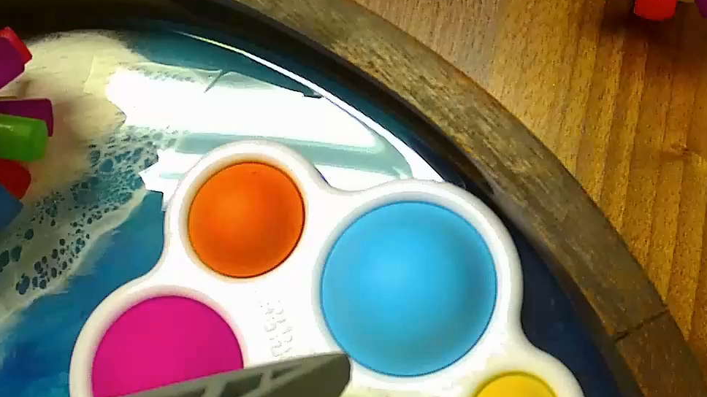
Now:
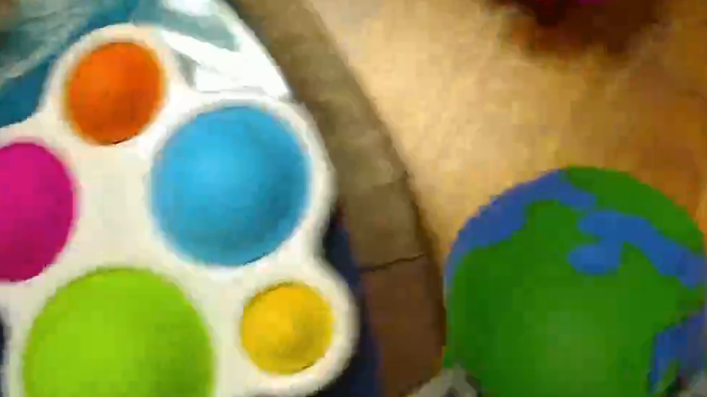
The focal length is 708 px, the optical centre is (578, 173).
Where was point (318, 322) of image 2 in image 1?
out of view
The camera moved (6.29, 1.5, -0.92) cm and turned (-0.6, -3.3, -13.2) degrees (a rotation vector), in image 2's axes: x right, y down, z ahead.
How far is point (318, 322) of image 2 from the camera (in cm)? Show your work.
In image 1: out of view, so can't triangulate
Depth by eye ≈ 19.9 cm
